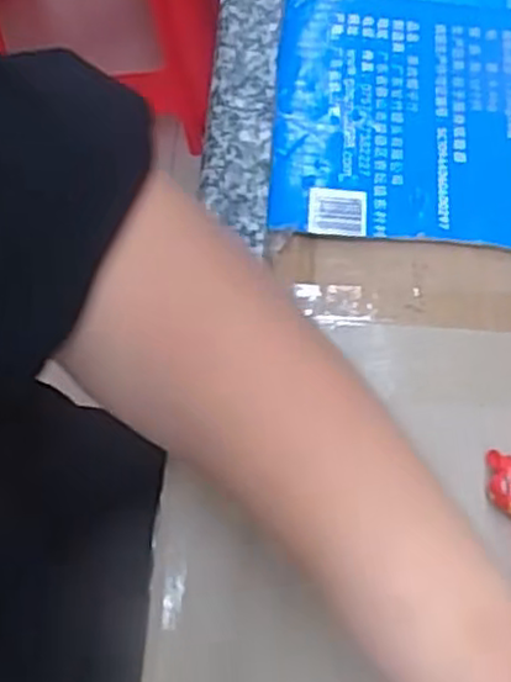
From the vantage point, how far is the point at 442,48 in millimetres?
413

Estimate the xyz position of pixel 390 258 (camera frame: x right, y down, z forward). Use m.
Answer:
(0.063, -0.038, 0.370)

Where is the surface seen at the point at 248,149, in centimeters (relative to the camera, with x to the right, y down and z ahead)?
(-0.1, -9.4, 40.5)

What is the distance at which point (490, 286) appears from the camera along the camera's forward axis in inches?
14.35

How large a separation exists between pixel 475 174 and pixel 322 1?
126mm

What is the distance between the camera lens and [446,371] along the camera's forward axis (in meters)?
0.352

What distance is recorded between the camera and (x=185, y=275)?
0.848ft

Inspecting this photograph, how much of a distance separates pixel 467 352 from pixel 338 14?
0.634 ft

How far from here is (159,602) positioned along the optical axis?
32.1 cm

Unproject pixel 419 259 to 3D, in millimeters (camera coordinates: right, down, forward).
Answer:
(76, -38, 371)

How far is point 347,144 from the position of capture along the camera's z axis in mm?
390

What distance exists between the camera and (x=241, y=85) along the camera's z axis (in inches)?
16.53

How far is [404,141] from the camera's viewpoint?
392mm

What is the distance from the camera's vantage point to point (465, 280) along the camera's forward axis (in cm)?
36.6
